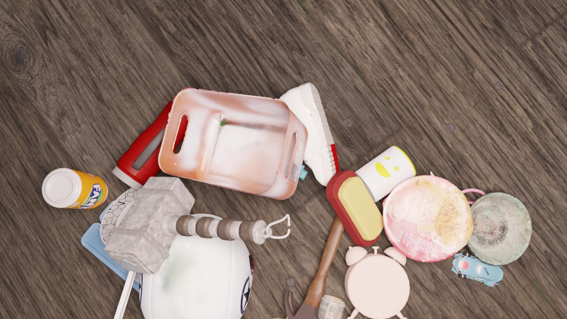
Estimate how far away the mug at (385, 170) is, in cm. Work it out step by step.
Edge pixels: (366, 187), (409, 157)
Actual size parallel to the image plane ≈ 11.4 cm
Size in pixels = √((409 - 366)² + (187 - 157)²) = 52 px
Focal length ≈ 410 px
Depth = focal length × actual size / size in pixels = 410 × 11.4 / 52 = 89.9 cm
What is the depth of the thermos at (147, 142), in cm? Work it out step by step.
Edge pixels: (183, 117), (127, 185)
Actual size parallel to the image plane ≈ 19.3 cm
Size in pixels = √((183 - 127)² + (185 - 117)²) = 88 px
Depth = focal length × actual size / size in pixels = 410 × 19.3 / 88 = 89.9 cm
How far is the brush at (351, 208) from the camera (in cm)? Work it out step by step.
Edge pixels: (335, 174), (375, 241)
Actual size parallel to the image plane ≈ 16.6 cm
Size in pixels = √((375 - 335)² + (241 - 174)²) = 78 px
Depth = focal length × actual size / size in pixels = 410 × 16.6 / 78 = 87.3 cm
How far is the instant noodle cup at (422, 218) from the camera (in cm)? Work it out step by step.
Edge pixels: (382, 218), (472, 218)
Actual size parallel to the image plane ≈ 19.3 cm
Size in pixels = 472 - 382 = 90 px
Depth = focal length × actual size / size in pixels = 410 × 19.3 / 90 = 87.9 cm
